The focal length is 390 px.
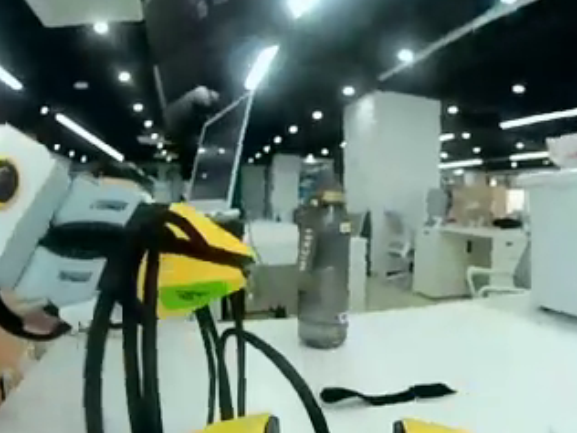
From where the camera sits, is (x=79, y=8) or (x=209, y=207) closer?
(x=209, y=207)

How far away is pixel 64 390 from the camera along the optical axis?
33.9cm

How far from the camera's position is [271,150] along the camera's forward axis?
5.79 m

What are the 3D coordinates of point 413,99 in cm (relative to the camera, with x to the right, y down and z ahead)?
(173.0, -168.1, 509.2)

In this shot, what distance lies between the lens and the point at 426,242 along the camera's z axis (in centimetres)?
383.8

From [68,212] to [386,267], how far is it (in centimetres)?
481.4

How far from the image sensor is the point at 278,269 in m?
2.21

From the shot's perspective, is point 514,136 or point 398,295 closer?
point 398,295

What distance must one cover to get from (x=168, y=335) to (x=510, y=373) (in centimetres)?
48.2

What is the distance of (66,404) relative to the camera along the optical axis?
0.31m

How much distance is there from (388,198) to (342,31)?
219.8 cm

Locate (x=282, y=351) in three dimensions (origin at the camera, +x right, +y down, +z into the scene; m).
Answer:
(-0.012, 0.183, 0.502)

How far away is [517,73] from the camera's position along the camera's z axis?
4.07 metres

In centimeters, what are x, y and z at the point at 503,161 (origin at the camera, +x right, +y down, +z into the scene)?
(319.7, -86.6, 513.0)

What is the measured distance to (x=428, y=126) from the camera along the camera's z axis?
16.564 ft

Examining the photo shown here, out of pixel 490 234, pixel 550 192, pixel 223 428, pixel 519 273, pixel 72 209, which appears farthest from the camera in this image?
pixel 490 234

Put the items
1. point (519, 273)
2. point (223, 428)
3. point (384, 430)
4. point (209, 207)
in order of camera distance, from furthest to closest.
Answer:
point (519, 273), point (209, 207), point (384, 430), point (223, 428)

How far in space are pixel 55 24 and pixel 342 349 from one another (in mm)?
3479

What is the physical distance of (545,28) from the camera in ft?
9.76

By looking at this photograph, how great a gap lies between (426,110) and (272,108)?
7.441ft

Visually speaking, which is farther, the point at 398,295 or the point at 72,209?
the point at 398,295

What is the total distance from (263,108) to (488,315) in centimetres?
546.1

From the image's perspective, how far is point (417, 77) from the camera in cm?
480.3
